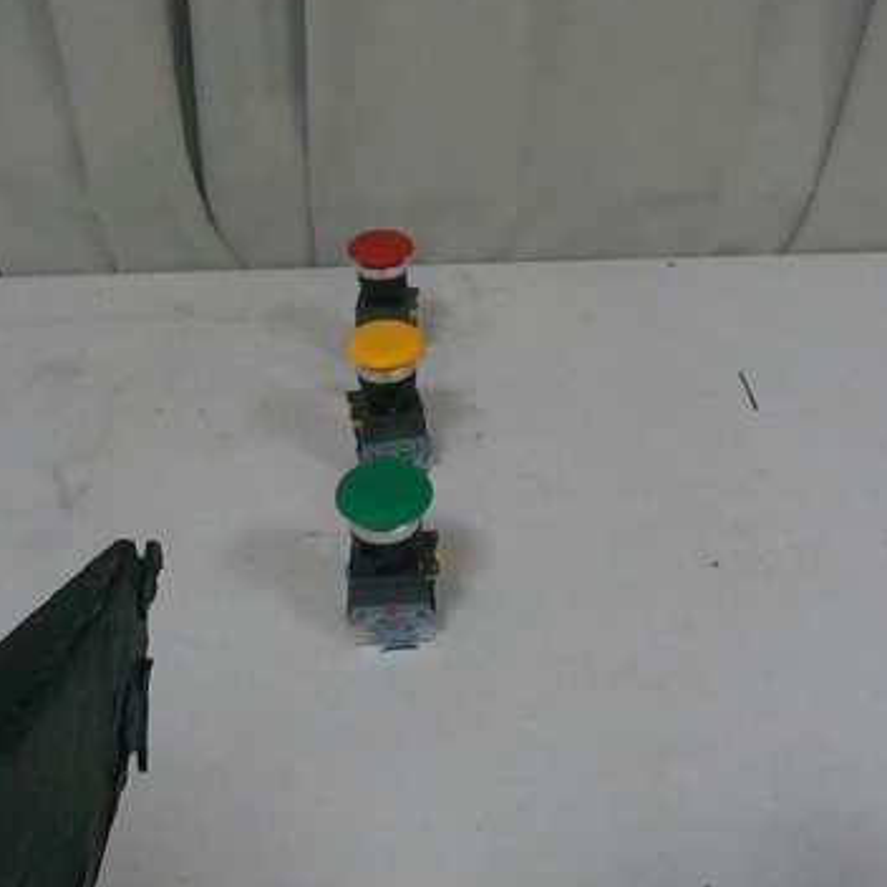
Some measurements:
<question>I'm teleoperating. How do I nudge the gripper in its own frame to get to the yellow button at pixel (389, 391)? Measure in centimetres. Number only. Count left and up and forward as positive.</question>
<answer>[+3.3, -20.3, +32.6]</answer>
